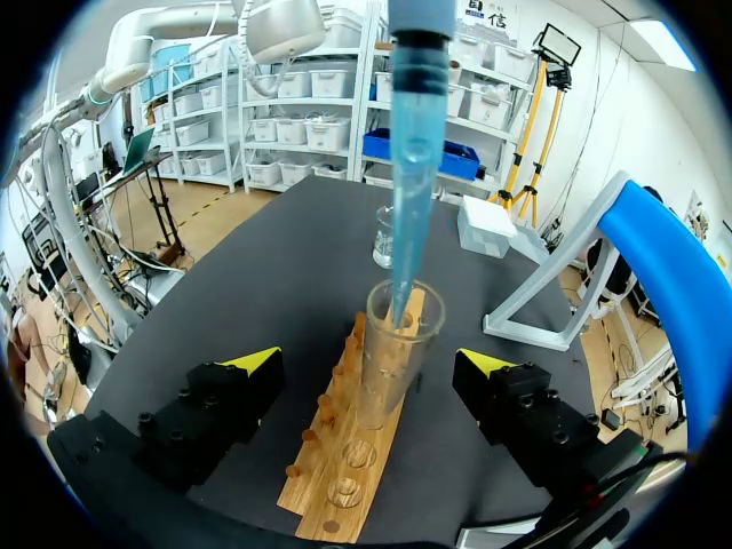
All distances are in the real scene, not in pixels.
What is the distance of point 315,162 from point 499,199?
163.7cm

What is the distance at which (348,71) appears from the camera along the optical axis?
134.6cm

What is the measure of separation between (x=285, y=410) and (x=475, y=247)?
423mm

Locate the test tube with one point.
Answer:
[391, 349]

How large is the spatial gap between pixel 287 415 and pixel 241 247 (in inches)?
11.98

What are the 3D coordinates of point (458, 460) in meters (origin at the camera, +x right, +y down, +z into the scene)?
(0.088, 0.196, 0.174)

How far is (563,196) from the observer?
1748mm

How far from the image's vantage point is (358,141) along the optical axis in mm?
1636

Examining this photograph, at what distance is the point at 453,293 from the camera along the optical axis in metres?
0.359

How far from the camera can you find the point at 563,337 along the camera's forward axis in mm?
275

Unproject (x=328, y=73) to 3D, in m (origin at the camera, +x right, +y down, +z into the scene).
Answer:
(-0.308, -1.421, 1.334)

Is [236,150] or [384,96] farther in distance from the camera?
[236,150]

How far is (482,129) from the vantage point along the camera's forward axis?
1319 mm

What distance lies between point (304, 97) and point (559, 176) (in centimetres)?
239.1

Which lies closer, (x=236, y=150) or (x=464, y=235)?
(x=464, y=235)

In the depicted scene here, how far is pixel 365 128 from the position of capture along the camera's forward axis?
5.330ft

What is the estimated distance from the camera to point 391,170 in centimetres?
191.2

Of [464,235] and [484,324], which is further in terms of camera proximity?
[464,235]
